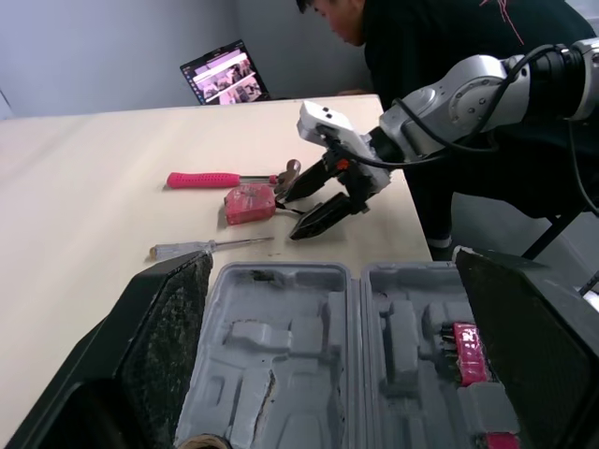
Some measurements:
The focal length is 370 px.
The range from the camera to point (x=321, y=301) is 30.9 centimetres.
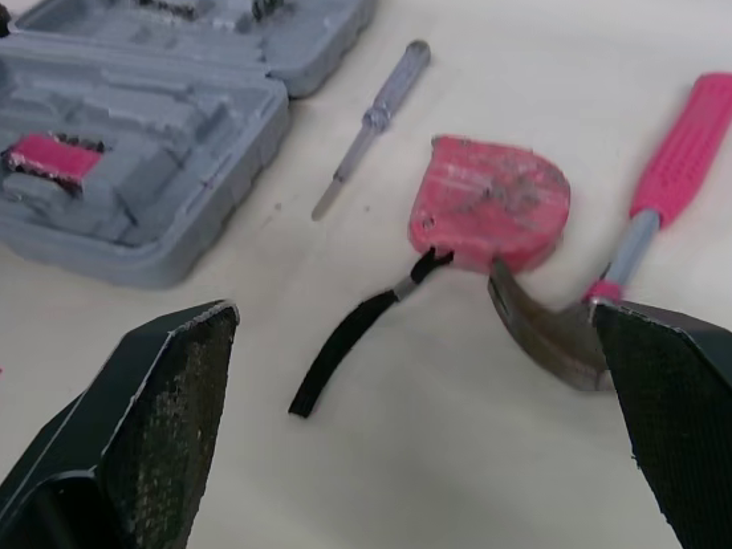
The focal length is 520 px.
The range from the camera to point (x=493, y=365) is 16.7 centimetres.
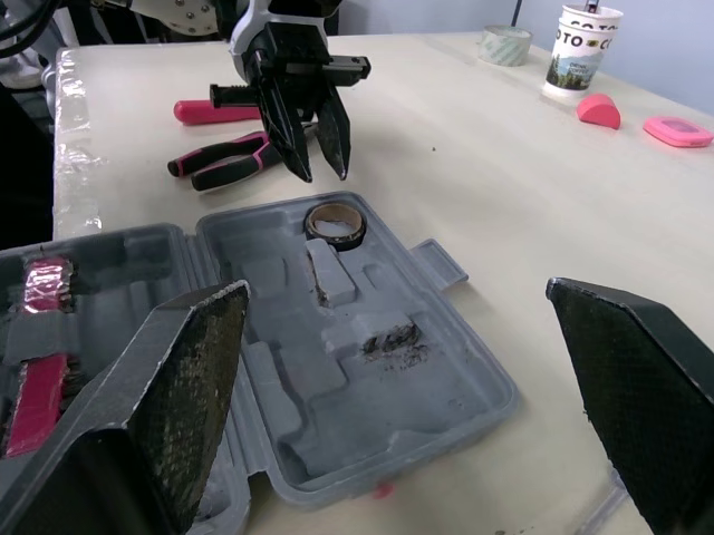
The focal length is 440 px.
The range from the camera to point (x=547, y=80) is 58.5 centimetres.
